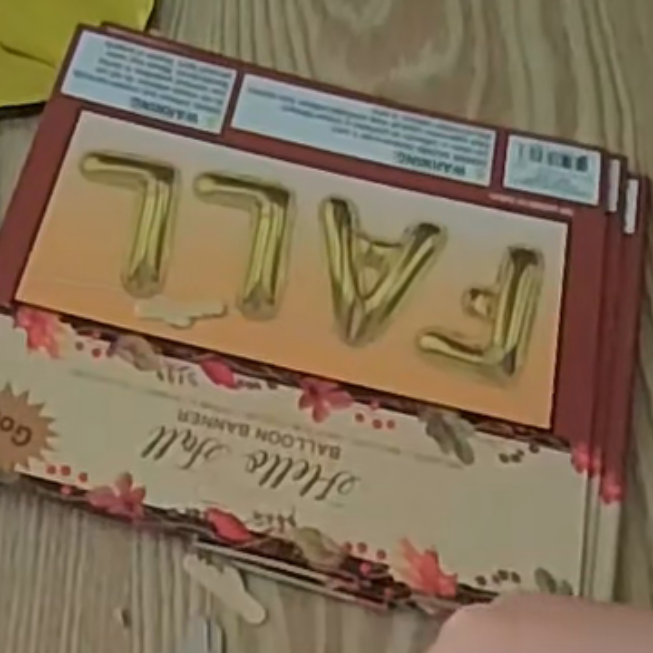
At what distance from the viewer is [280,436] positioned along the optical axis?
0.329 m

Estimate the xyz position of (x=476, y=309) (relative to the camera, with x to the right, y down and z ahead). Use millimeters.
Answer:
(47, -6, 355)

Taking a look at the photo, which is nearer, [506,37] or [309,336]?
[309,336]

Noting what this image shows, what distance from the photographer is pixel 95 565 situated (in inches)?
12.44

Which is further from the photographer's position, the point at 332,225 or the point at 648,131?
the point at 648,131

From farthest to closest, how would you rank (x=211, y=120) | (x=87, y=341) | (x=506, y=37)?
(x=506, y=37) > (x=211, y=120) > (x=87, y=341)

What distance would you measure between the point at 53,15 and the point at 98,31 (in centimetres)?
2.9

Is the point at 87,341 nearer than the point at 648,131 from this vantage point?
Yes

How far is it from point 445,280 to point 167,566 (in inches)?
4.96

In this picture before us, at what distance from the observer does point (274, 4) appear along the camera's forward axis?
411 mm

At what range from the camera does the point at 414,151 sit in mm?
379

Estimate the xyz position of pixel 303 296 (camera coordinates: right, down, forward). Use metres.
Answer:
(-0.007, -0.010, 0.349)

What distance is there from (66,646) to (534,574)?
0.133m

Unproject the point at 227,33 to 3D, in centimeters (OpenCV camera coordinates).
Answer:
(-3.7, -11.1, 40.2)

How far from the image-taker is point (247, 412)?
33.1 centimetres

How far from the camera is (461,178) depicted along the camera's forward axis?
0.376 metres

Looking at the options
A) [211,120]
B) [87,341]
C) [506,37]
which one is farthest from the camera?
[506,37]

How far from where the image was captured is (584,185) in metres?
0.382

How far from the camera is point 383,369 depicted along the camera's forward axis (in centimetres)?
34.2

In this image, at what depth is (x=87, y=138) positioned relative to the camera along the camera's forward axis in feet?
1.178

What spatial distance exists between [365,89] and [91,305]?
0.136 metres

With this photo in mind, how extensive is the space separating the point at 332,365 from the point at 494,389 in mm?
50

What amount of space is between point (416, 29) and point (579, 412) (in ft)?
0.527
